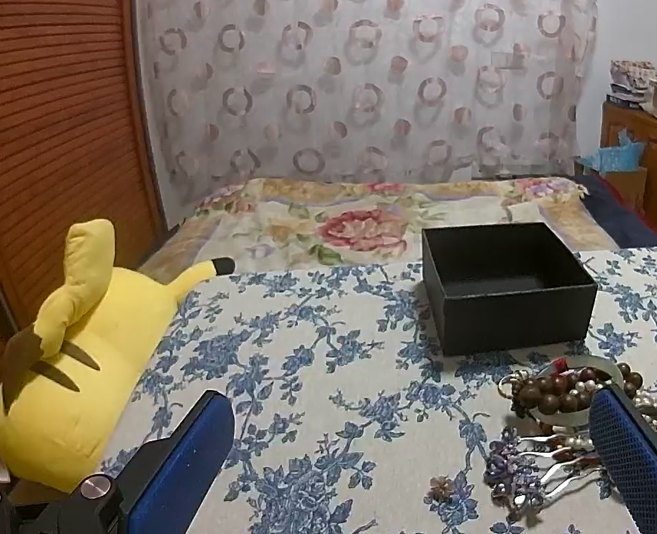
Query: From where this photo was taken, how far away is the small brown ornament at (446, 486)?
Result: approx. 235 mm
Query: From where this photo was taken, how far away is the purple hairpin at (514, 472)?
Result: approx. 233 mm
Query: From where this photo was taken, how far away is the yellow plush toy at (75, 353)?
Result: approx. 544 mm
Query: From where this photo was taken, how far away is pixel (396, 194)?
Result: approx. 1478 mm
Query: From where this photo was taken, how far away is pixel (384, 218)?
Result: approx. 1327 mm
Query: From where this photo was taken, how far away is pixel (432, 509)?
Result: approx. 224 mm
